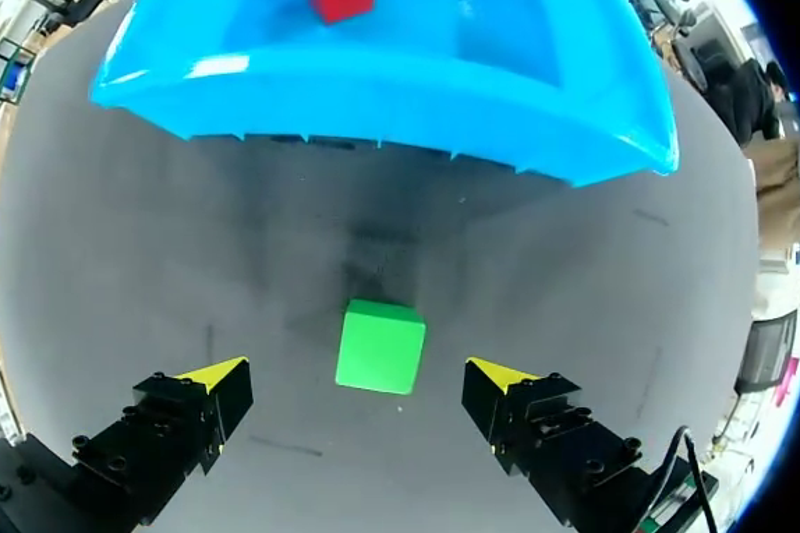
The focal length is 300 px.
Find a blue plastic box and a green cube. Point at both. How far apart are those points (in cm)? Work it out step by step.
Blue plastic box: pixel (356, 117), depth ≈ 10.2 cm
Green cube: pixel (381, 346), depth ≈ 10.2 cm
Difference across the image ≈ 8.5 cm
Depth difference = 10.2 - 10.2 = 0.0 cm
Distance = sqrt(difference across the image^2 + depth difference^2) = sqrt(8.5^2 + 0.0^2) = 8.5 cm
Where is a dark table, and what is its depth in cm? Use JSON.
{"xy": [119, 256], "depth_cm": 13.9}
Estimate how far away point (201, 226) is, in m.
0.135
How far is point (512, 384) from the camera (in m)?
0.077
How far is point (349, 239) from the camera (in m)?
0.131
